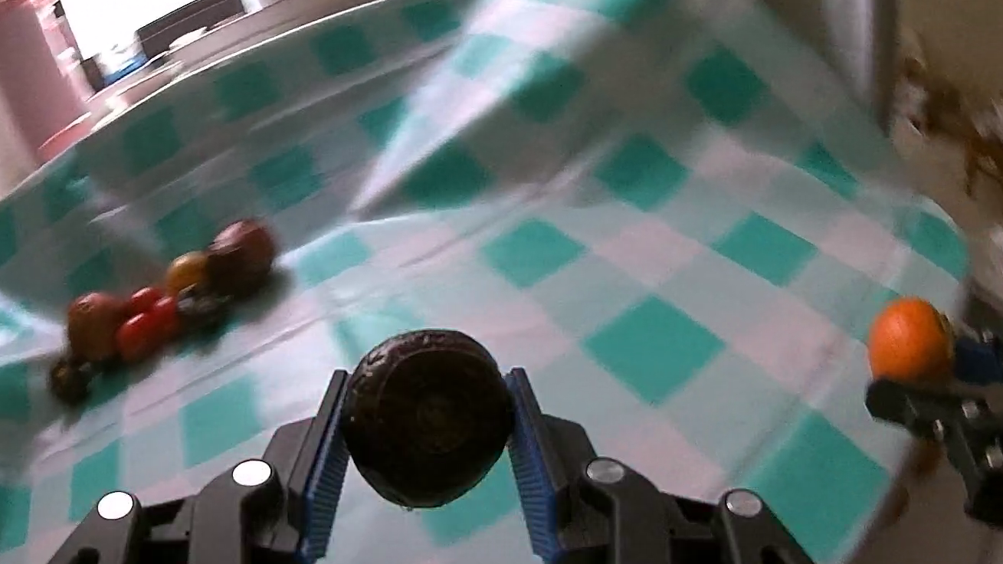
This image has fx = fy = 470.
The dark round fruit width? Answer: I'd say 3.9 cm.
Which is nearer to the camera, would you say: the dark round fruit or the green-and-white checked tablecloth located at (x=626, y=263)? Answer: That's the dark round fruit.
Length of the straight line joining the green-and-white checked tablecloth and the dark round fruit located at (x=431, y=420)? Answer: Approximately 21.5 cm.
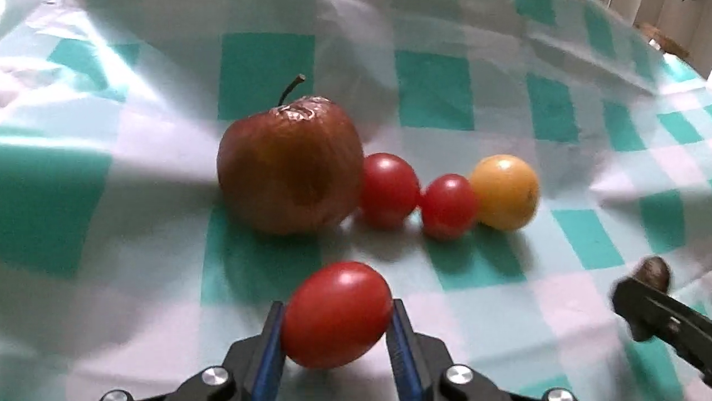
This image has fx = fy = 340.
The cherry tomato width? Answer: I'd say 3.9 cm.
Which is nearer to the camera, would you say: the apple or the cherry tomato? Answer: That's the cherry tomato.
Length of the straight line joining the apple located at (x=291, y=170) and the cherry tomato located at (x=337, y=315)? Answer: Approximately 6.3 cm.
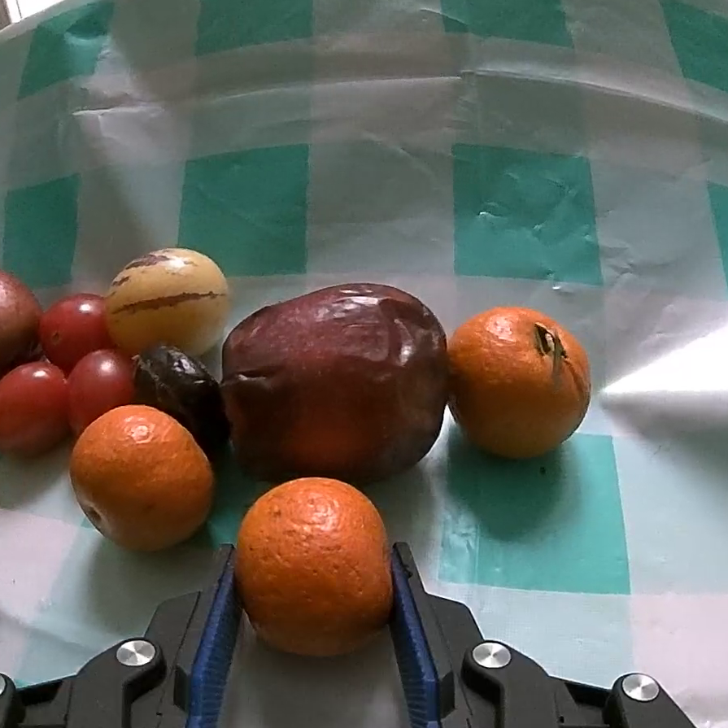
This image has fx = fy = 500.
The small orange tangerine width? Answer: I'd say 3.3 cm.
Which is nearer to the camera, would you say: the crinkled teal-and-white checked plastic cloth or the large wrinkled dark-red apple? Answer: That's the large wrinkled dark-red apple.
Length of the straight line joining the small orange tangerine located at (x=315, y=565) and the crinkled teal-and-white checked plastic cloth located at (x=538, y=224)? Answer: Approximately 14.9 cm.
